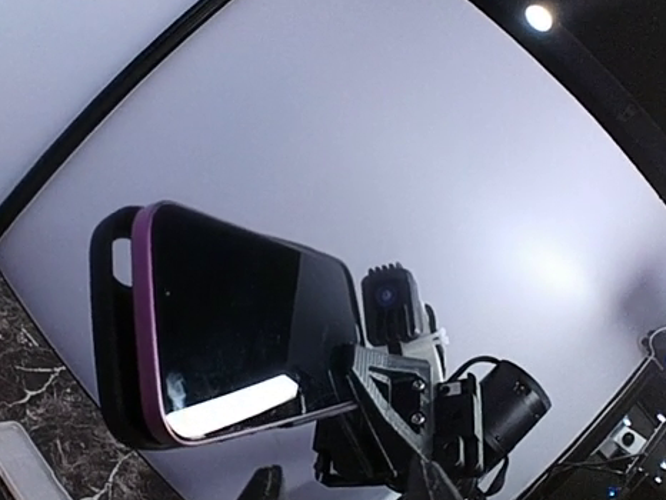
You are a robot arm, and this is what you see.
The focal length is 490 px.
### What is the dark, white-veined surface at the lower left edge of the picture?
A marble-patterned surface

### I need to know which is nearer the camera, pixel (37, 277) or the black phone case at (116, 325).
black phone case at (116, 325)

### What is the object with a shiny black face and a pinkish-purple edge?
It is a smartphone.

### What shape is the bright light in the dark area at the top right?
It is round.

